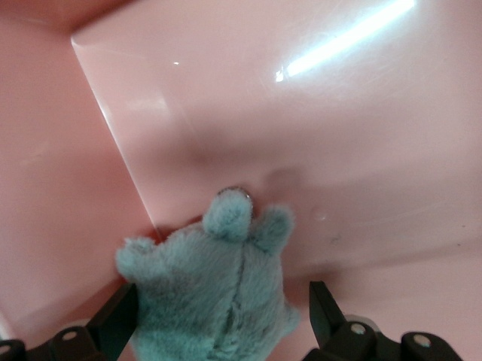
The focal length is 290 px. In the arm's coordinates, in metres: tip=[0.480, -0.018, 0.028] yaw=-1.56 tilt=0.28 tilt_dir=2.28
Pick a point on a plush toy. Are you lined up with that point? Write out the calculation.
Plush toy: at (213, 304)
Where the gripper would land: (223, 287)
Offset right in the picture ≈ 0.002 m
Offset up in the picture ≈ 0.011 m, ignoring height (the point only appears below the landing spot because of the viewpoint)
Picture right, in the arm's axes = (cos(yaw), sin(yaw)) = (cos(-1.56), sin(-1.56)) = (0.011, -1.000)
Picture up, in the arm's axes = (-sin(yaw), cos(yaw)) = (1.000, 0.011)
Move = offset right · picture right + offset up · picture up = 0.002 · (0.011, -1.000) + 0.011 · (1.000, 0.011) = (0.011, -0.002) m
Goal = tip + move = (0.480, -0.018) + (0.011, -0.002) = (0.491, -0.020) m
Distance to move = √(0.011² + (-0.002)²) = 0.011 m
Lined up (within 0.02 m)? 0.011 < 0.02, so yes
